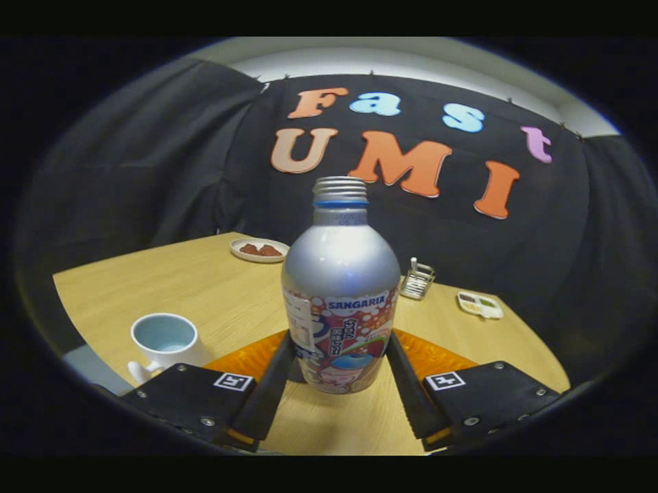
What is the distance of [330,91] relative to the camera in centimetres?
83.3

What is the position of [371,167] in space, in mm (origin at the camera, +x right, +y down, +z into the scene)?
(172, -377, 849)

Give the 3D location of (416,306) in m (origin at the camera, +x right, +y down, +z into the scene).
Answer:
(0.248, 0.195, 0.572)

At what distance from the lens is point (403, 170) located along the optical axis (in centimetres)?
80.2

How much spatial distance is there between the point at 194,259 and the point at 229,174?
2.200 ft

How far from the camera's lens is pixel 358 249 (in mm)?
107

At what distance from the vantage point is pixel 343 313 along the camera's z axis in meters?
0.104

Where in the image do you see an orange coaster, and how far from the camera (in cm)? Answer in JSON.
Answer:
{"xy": [439, 356], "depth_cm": 9.7}

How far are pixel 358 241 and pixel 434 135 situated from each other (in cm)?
90.5

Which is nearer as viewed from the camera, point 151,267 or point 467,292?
point 151,267

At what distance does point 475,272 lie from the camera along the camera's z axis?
2.470 feet

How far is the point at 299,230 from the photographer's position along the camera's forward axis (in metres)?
1.022

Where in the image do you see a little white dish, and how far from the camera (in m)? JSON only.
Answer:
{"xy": [480, 305], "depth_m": 0.572}

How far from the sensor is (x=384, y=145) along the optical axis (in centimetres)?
80.8

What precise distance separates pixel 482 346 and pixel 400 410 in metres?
0.308

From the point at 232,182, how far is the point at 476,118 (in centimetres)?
125.5

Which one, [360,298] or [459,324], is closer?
[360,298]

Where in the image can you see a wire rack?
(417, 281)

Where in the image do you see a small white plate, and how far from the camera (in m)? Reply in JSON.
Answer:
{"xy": [258, 250], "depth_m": 0.821}

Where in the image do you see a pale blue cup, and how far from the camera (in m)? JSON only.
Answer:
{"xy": [164, 341], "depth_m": 0.198}

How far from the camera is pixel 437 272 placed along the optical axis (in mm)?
821

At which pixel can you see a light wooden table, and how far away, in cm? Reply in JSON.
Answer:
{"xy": [212, 287], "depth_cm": 47.4}

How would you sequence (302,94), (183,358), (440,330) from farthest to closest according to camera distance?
(302,94) → (440,330) → (183,358)
